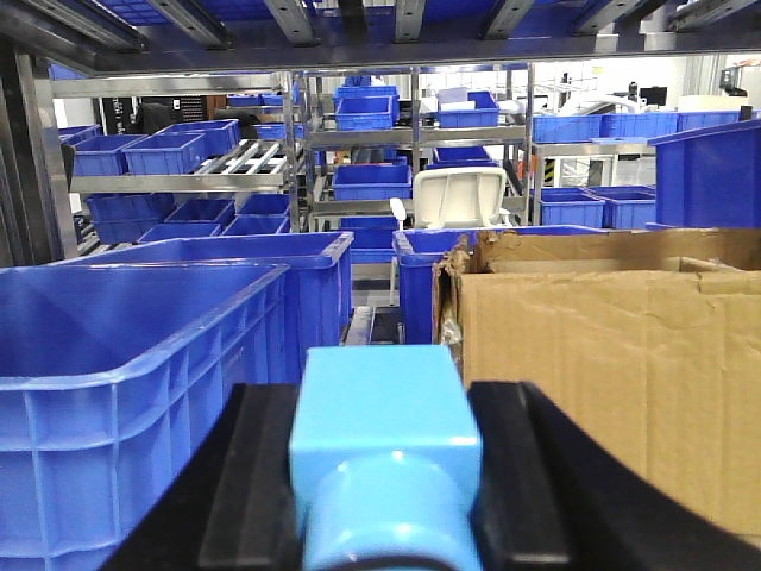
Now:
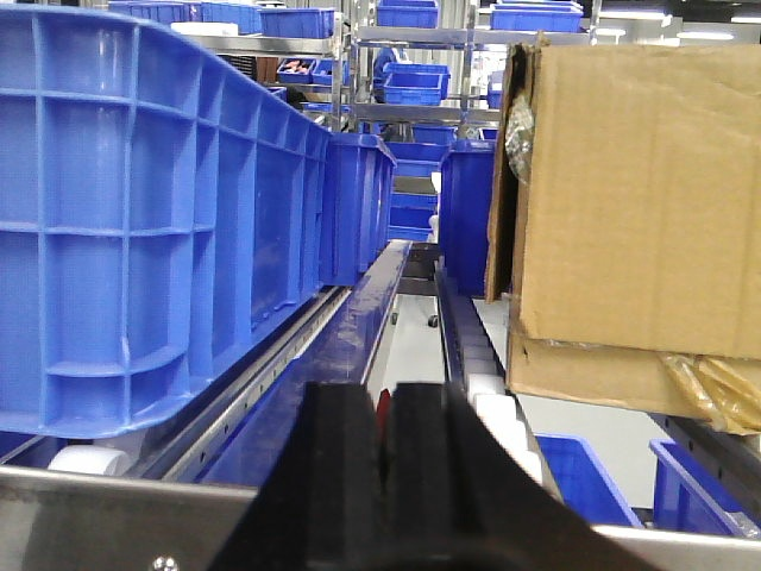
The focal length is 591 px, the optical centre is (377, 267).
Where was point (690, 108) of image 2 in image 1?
[589, 326]
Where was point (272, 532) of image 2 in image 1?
on the gripper
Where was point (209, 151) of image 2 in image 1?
[181, 409]
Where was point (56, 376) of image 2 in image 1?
out of view
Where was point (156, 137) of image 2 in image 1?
[136, 442]
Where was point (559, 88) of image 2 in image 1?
[480, 313]
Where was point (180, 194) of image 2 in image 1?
[159, 472]
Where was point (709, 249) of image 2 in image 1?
[617, 440]
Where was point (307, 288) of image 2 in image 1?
hidden
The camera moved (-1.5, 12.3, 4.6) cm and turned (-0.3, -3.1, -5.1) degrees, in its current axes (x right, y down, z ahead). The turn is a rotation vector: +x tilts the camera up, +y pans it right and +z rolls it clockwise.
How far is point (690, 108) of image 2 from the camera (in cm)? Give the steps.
In image 1: (589, 326)
Lens distortion: small
Without the rotation = (589, 326) rotated by (0.3, 3.1, 5.1) degrees = (620, 345)
Disparity in y = 345 - 108 = 237 px
Pixels from centre = 345 - 267 = 78 px
Depth = (focal length × move down - pixels from centre × move ahead) / disparity = (591 × 12.3 - 78 × 4.6) / 237 = (7269.3 - 358.8) / 237 = 6910.5 / 237 = 29.2 cm
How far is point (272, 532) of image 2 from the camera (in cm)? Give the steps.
In image 1: it moves with the camera, so can't triangulate
Depth by eye ≈ 7.2 cm
